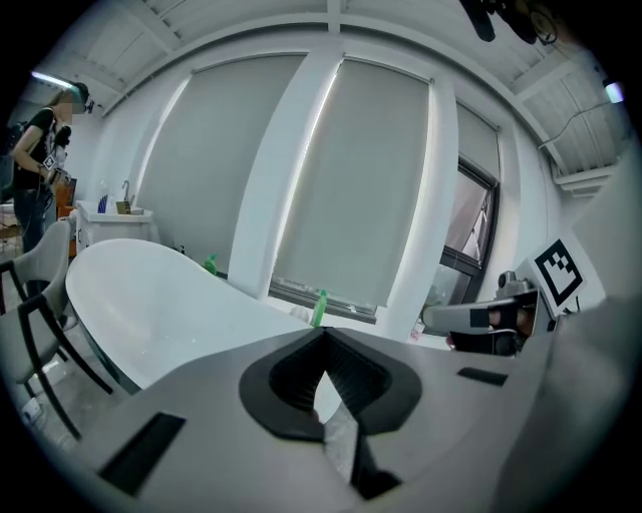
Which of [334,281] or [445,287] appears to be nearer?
[334,281]

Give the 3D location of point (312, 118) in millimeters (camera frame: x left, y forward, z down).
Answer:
(57, 719, -814)

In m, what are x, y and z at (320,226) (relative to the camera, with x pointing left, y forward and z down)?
(0.009, 0.871, -0.164)

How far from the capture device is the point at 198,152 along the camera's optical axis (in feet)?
2.669

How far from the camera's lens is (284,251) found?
2.953ft

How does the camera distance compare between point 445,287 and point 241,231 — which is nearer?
point 241,231

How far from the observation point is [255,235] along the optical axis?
72.8 cm

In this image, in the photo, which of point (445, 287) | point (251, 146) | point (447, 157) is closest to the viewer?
point (447, 157)

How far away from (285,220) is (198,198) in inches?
27.01

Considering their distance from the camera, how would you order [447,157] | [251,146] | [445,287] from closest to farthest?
[447,157]
[251,146]
[445,287]

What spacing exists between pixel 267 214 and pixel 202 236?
59.9 centimetres

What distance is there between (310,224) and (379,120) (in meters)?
0.847

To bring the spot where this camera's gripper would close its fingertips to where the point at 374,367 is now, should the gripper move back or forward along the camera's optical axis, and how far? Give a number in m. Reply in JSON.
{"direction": "back", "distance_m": 0.051}

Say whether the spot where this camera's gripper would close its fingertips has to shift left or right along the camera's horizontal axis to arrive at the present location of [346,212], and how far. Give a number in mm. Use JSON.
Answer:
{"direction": "right", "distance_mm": 135}

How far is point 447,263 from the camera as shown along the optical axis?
93.0cm

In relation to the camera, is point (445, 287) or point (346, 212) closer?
point (346, 212)

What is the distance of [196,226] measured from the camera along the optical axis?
34.84 inches

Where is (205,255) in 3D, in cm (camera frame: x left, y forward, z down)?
(82.3, 91.2, 0.7)

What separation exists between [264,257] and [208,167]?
809mm

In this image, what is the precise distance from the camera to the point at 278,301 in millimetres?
987

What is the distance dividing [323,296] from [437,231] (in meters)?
0.692

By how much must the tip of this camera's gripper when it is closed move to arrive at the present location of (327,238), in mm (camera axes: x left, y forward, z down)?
(-24, 767, -148)

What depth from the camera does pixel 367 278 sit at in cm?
89.2

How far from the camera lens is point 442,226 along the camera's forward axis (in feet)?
2.158

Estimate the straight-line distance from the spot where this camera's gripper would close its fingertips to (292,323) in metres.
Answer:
0.655

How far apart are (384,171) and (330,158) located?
1.104 feet

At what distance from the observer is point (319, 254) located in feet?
2.921
